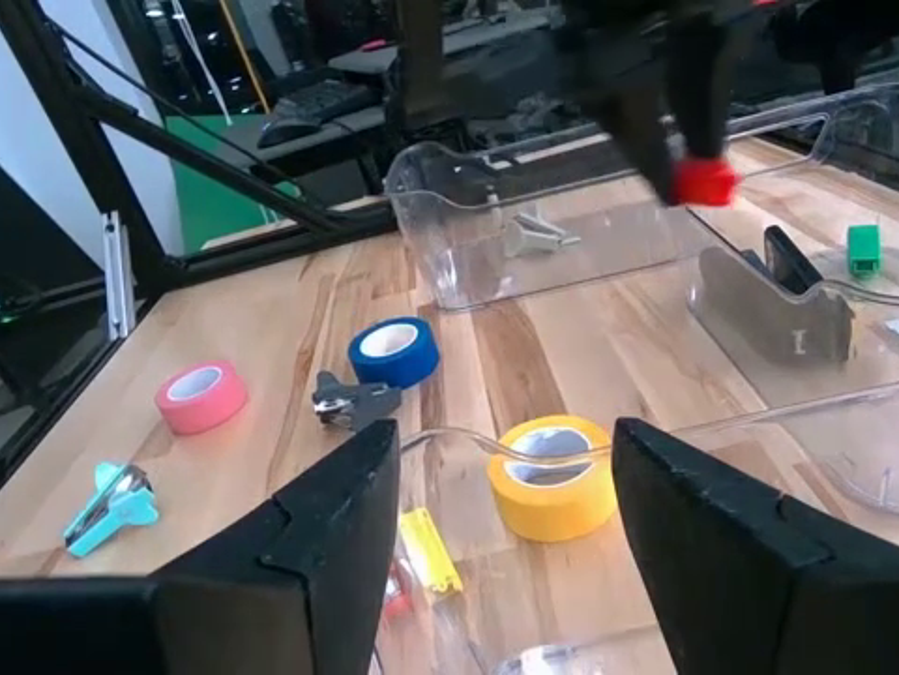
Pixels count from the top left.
To put the pink tape roll @ [203, 394] where the yellow tape roll @ [555, 499] is, should it go right or left in the photo?
(a) right
(b) left

(a) right

hey, in this photo is the yellow tape roll @ [555, 499] on the left or right side of the blue tape roll @ [394, 347]?
(a) left
(b) right

(b) right

If the yellow tape roll @ [555, 499] were slid to the blue tape roll @ [394, 347], which way would it move in the image, down or up?
(a) down
(b) up

(b) up

In the photo, compared with the pink tape roll @ [203, 394], is the yellow tape roll @ [555, 499] down or up?
(a) up
(b) down

(b) down

Moving the pink tape roll @ [203, 394] so it sits at the yellow tape roll @ [555, 499]: farther from the camera, or closer to the camera?
(a) farther
(b) closer

(b) closer

